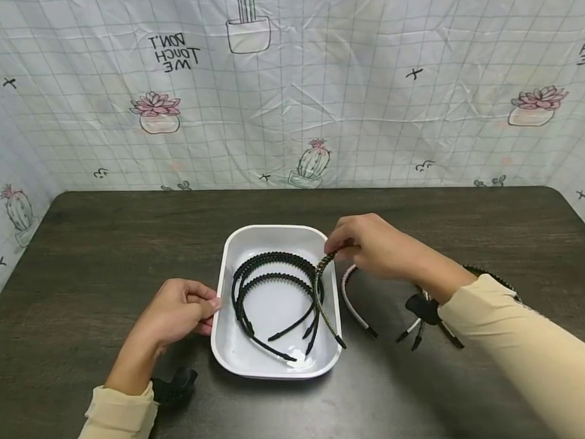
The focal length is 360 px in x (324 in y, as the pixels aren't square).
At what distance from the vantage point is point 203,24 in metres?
0.458

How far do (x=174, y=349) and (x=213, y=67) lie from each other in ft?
1.504

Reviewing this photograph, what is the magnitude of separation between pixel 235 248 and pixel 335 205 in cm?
22.2

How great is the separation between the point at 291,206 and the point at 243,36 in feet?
1.077

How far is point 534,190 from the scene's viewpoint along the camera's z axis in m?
0.757

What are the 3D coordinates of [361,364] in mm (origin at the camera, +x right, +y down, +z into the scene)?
(93, 218, 516)

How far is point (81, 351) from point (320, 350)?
13.15 inches

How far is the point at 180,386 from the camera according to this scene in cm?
42.7

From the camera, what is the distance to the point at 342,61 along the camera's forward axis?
0.531m

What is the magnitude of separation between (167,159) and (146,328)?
367mm

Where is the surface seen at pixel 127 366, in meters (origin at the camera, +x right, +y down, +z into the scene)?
(-0.173, 0.171, 0.379)

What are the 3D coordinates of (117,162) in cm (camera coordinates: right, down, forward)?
(-32.7, -11.8, 65.1)

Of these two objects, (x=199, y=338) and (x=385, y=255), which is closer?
(x=385, y=255)

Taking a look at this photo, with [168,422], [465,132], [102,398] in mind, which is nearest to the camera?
[102,398]

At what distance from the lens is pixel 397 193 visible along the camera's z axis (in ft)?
2.412

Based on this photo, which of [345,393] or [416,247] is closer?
[416,247]

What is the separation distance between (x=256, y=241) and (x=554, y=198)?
0.593m

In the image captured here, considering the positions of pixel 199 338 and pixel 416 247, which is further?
pixel 199 338

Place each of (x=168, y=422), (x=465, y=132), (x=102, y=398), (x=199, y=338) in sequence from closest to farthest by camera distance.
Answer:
(x=102, y=398) < (x=168, y=422) < (x=199, y=338) < (x=465, y=132)

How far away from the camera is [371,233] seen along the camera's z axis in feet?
1.391

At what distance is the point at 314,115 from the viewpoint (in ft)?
1.987

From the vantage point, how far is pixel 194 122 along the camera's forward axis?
593 mm

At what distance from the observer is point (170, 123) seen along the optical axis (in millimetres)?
588
